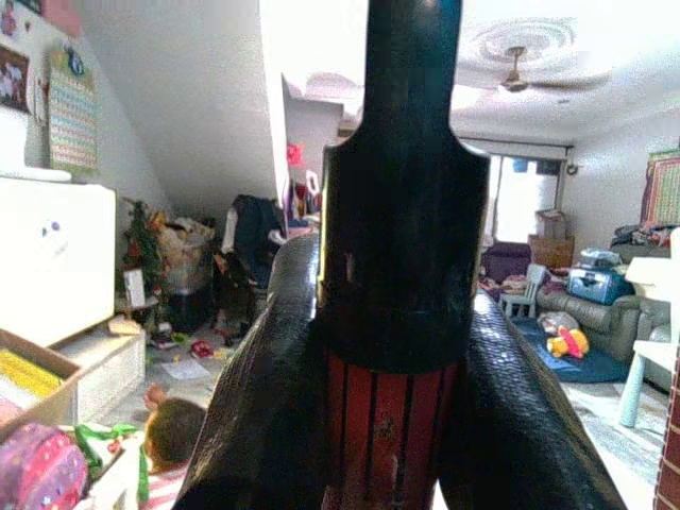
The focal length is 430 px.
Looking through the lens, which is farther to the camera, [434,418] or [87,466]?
[87,466]

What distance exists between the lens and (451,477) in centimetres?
6.0

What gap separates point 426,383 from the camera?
61 mm

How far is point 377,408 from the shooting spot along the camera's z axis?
0.203ft

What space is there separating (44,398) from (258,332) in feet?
3.63

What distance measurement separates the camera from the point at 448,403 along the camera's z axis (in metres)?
0.06

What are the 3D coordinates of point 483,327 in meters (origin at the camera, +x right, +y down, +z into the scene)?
(0.021, 0.011, 0.065)

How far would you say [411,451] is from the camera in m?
0.06

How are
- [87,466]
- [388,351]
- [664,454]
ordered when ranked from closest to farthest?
[388,351], [664,454], [87,466]

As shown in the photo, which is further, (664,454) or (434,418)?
(664,454)

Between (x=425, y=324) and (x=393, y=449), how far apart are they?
2.1cm

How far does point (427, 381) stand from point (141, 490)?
51.42 inches

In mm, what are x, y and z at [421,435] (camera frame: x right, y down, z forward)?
(11, 26, 63)

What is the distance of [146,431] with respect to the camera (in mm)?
1154

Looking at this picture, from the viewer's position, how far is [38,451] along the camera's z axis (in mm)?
804

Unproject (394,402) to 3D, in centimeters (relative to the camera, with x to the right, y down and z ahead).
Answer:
(0.7, 2.1, 6.1)

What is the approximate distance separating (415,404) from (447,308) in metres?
0.01

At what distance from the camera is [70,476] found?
0.84m

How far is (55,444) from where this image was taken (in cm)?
84.0

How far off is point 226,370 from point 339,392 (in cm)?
1.7

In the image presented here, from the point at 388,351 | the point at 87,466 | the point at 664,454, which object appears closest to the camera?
the point at 388,351

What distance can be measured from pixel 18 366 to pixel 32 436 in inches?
10.16
